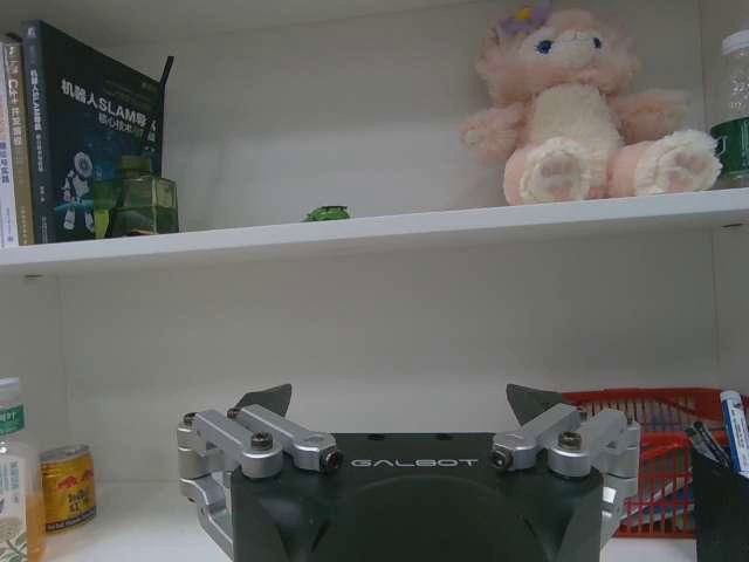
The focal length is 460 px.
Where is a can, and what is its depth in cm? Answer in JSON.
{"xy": [67, 485], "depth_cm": 56.6}
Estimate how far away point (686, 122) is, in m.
0.60
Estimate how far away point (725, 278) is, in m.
0.59
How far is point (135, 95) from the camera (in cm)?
63.9
